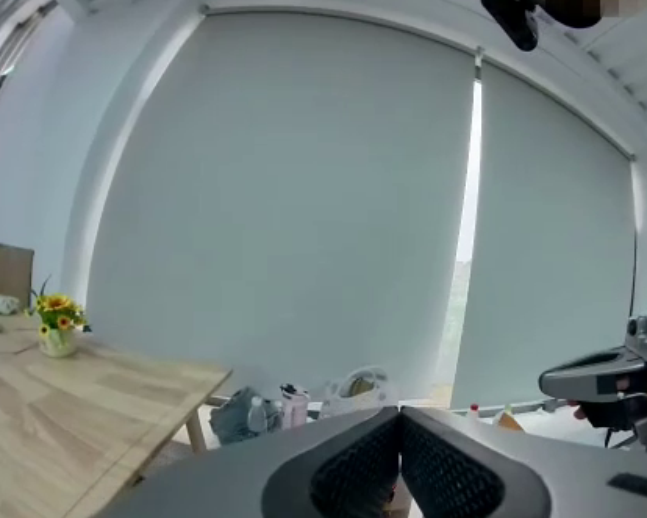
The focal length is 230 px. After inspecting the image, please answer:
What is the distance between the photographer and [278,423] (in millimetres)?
854

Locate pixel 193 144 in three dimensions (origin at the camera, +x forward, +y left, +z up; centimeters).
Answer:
(106.4, 62.1, 52.5)

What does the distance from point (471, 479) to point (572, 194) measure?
1718 millimetres

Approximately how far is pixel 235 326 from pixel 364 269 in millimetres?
586

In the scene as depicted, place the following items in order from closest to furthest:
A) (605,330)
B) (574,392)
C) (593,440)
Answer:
(574,392) < (593,440) < (605,330)

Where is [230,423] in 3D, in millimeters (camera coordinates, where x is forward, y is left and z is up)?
(758, 372, -573)

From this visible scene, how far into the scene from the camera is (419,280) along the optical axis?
953 mm

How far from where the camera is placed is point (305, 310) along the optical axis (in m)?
0.968

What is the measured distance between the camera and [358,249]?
979 mm

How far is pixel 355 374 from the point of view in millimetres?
923

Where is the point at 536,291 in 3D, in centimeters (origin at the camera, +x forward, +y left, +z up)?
(87.0, -106.3, -14.4)

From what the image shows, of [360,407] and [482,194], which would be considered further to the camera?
[482,194]

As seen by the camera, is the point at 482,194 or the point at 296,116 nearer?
the point at 482,194

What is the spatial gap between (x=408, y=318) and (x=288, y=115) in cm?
106.6

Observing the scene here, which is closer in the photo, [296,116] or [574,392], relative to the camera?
[574,392]

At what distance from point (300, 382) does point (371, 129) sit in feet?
3.818

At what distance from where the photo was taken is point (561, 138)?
0.942 meters

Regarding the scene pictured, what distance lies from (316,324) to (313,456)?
0.920 metres

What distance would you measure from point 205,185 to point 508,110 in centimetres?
160.3

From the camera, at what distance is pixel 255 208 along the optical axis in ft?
3.333

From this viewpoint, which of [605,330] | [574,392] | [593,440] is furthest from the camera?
[605,330]

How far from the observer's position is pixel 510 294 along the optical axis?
0.881 m

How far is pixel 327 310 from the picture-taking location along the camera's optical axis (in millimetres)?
964
